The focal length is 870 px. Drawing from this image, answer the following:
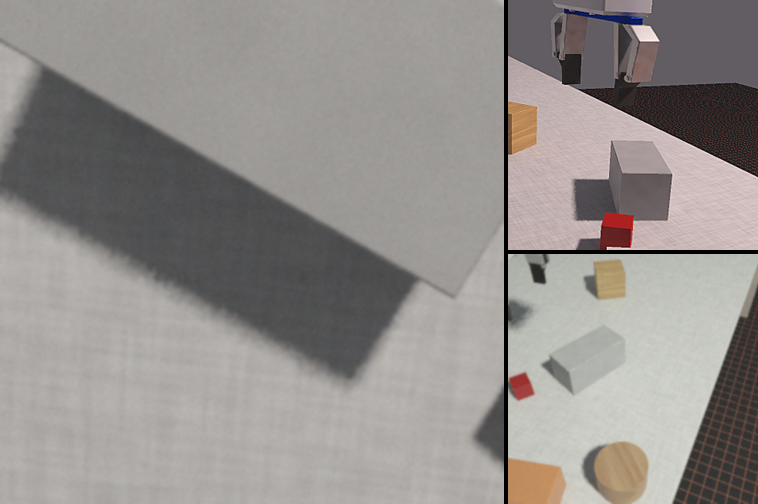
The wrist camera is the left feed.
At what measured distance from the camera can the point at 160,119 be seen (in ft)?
0.587

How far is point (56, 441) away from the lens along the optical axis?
25.5 centimetres

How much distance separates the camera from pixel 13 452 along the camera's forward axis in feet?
0.844

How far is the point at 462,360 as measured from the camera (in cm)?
23.4

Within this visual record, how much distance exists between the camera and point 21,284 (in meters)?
0.247

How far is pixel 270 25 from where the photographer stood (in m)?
0.173
